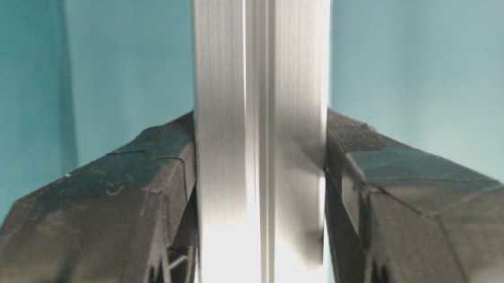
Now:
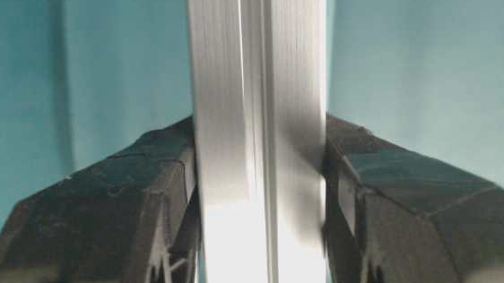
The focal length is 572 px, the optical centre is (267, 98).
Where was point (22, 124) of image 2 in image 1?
[36, 120]
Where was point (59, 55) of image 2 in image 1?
[70, 54]
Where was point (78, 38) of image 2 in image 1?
[88, 38]
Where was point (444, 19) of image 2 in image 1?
[434, 11]
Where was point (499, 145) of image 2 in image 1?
[492, 131]
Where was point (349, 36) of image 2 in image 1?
[344, 29]
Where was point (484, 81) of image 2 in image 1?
[475, 69]
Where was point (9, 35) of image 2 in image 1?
[23, 36]
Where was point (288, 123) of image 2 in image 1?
moved
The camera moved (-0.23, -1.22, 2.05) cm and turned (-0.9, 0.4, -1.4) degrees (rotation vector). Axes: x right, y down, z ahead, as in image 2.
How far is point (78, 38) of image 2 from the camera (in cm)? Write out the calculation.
Match in image 1: (88, 38)
Lens distortion: small
Corrected for the turn = (88, 38) rotated by (0.9, -0.4, 1.4) degrees = (85, 24)
Parallax in y = 24 − 38 = -14 px
Pixels from centre = 24 − 98 = -74 px
Depth = (focal length × move down − pixels from centre × move ahead) / parallax = (572 × (-1.22) − (-74) × 2.05) / (-14) = (-697.84 − (-151.7)) / (-14) = -546.14 / (-14) = 39.0 cm
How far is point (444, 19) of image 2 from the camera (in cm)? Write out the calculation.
Match in image 1: (434, 11)
Lens distortion: small
Corrected for the turn = (434, 11) rotated by (0.9, -0.4, 1.4) degrees = (432, 6)
Parallax in y = 6 − 19 = -13 px
Pixels from centre = 6 − 98 = -92 px
Depth = (focal length × move down − pixels from centre × move ahead) / parallax = (572 × (-1.22) − (-92) × 2.05) / (-13) = (-697.84 − (-188.6)) / (-13) = -509.24 / (-13) = 39.2 cm
